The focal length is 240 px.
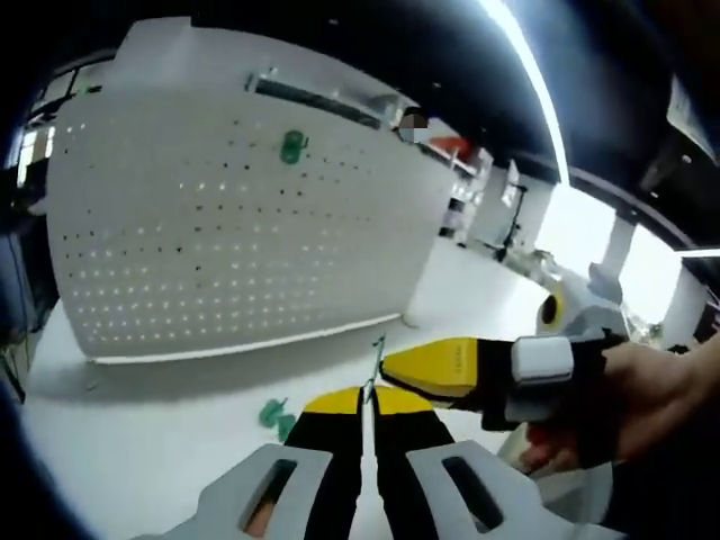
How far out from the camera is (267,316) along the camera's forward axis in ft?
1.161

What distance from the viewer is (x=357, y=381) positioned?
36.5cm

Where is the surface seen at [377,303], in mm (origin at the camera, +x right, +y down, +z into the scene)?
(30, 61, 512)

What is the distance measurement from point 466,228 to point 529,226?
1.473 m

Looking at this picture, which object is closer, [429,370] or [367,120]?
[429,370]

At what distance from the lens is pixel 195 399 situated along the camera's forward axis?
23.2 cm

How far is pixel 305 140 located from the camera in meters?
0.262

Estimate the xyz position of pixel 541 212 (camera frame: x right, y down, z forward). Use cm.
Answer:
(376.9, -132.8, 390.3)

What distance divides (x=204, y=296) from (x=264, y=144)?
0.696ft

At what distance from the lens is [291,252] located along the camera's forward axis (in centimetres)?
33.2

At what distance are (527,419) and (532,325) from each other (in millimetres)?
899

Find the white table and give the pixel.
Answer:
[147,449]

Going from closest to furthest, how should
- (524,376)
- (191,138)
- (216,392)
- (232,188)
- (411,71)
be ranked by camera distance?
(524,376), (191,138), (232,188), (216,392), (411,71)

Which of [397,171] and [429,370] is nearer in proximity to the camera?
[429,370]

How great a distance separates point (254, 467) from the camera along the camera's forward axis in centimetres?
4.6

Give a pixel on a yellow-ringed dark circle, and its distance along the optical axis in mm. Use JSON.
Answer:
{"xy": [551, 309], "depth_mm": 139}

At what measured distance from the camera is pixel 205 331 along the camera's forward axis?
0.294 metres

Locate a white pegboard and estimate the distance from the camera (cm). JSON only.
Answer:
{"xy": [225, 225], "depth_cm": 25.4}

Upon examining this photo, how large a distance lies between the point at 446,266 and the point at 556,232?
4425 mm

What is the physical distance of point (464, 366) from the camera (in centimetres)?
9.9
